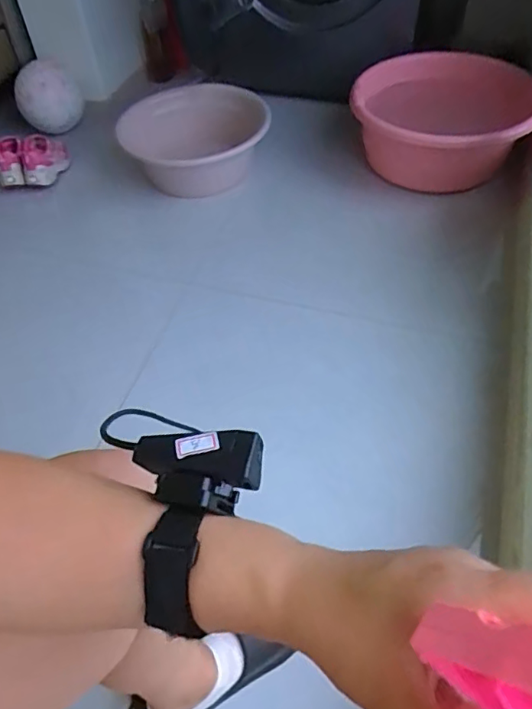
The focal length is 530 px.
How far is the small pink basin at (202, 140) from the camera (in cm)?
143.6
